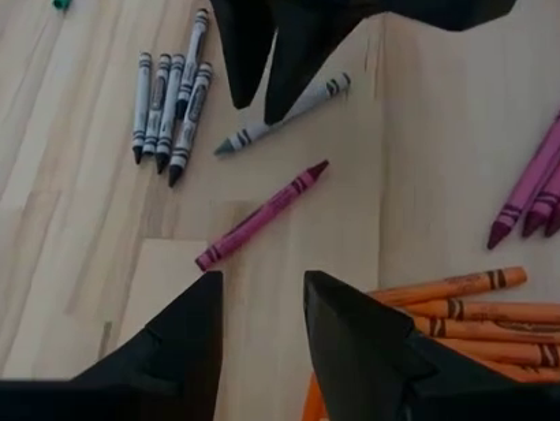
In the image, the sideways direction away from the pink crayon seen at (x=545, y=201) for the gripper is left.
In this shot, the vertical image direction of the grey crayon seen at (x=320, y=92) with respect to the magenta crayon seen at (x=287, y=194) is up.
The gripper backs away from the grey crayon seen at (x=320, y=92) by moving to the left.
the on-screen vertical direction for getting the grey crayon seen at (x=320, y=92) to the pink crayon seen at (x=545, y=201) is down
